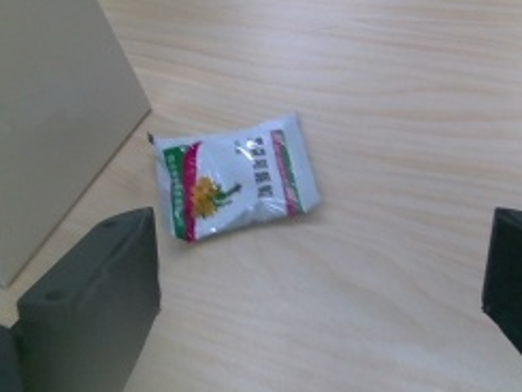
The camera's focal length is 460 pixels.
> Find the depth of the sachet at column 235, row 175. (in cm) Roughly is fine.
Approximately 22 cm.
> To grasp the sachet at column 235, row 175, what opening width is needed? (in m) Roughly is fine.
Around 0.08 m across.
